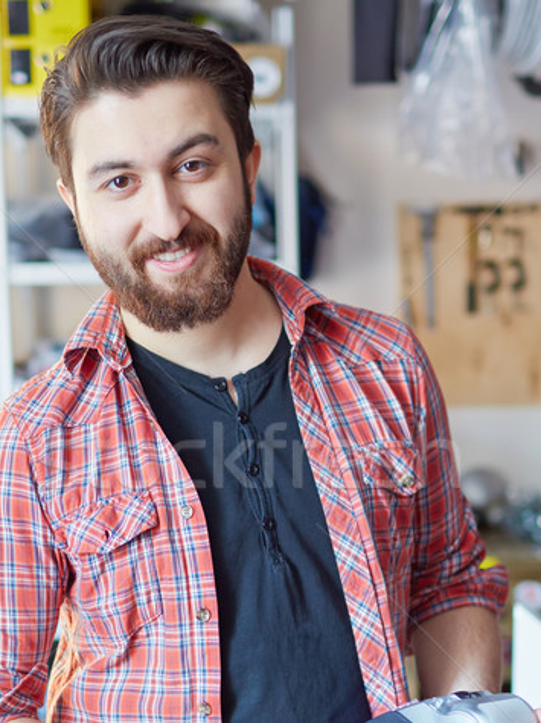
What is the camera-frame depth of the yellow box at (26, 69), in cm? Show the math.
Edges: (1, 51), (58, 51)
Real span across the view: about 14.5 cm
Span in the image = 58 - 1 = 57 px
Focal length: about 950 px
Depth = focal length * real span / span in the image = 950 * 14.5 / 57 = 241.7 cm
